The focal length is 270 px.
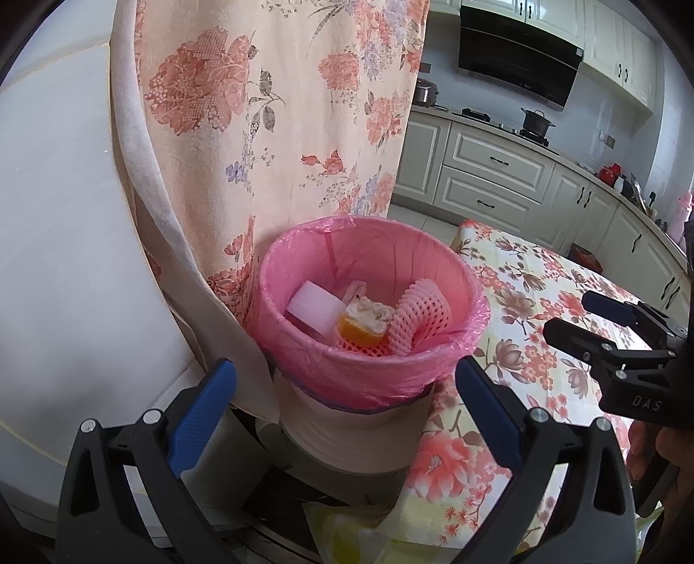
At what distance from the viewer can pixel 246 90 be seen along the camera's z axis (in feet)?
0.63

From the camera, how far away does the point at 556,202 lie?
1304 mm

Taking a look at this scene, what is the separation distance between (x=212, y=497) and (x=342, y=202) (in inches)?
26.62

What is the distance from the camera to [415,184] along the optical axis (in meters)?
1.77

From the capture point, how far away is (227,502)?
0.45 meters

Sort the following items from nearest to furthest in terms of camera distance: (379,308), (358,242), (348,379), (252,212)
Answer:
(348,379), (252,212), (379,308), (358,242)

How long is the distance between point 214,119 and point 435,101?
2.01m

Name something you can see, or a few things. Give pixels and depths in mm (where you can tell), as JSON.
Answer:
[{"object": "pink liner", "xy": [304, 347], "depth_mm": 202}, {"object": "floral fabric", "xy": [269, 130], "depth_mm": 263}, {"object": "white foam block", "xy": [310, 310], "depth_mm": 347}, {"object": "range hood", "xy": [521, 65]}, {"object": "white appliance", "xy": [52, 239]}]

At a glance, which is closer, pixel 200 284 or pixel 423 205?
pixel 200 284

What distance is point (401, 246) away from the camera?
0.37 m

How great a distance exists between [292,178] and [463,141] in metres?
1.58

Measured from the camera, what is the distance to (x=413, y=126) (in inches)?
59.88

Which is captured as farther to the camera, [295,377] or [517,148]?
[517,148]

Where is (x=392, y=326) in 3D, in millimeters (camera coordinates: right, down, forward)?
(53, 45, 296)

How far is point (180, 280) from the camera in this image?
20.7 centimetres

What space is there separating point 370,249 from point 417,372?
226 mm

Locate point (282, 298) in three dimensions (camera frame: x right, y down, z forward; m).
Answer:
(-0.080, 0.016, 0.333)

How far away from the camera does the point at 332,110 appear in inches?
13.12
